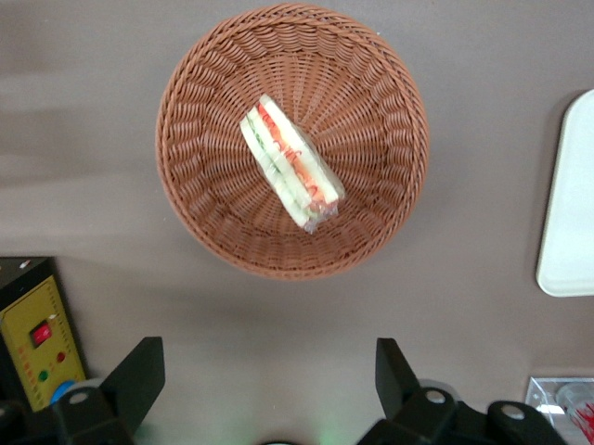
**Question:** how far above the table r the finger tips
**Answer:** about 30.8cm

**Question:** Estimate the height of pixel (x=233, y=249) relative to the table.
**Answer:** about 4.6cm

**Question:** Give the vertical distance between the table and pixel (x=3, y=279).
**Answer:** about 7.0cm

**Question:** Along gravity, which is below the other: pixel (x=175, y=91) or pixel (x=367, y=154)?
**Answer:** pixel (x=367, y=154)

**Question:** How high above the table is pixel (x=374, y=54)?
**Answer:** about 6.0cm

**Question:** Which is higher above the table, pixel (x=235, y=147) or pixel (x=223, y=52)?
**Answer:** pixel (x=223, y=52)

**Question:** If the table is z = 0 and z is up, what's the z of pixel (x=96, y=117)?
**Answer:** about 0.0cm

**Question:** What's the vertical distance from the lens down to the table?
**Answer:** about 44.0cm

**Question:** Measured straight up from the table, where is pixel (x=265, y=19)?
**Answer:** about 6.0cm

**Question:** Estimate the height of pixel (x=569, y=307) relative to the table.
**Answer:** about 0.0cm

